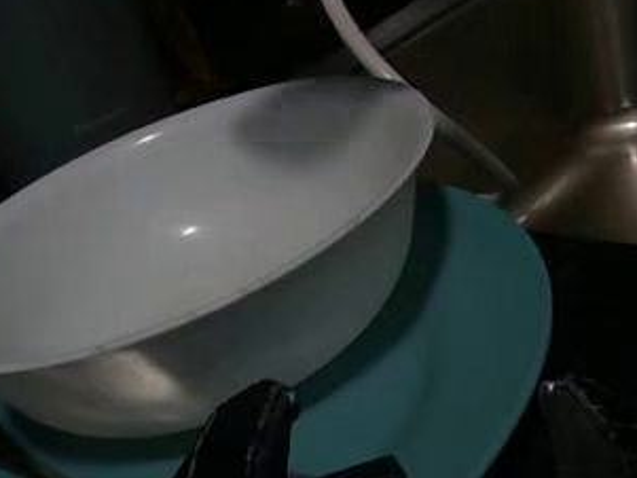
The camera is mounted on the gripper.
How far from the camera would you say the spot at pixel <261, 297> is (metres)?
0.179 m
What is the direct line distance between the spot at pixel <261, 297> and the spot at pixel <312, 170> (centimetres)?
11.2 cm
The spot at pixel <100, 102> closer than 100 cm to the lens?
yes
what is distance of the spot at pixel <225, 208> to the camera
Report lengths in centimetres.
30.1 cm
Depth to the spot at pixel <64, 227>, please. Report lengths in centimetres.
29.0 cm
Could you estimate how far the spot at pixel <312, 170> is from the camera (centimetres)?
28.5 cm
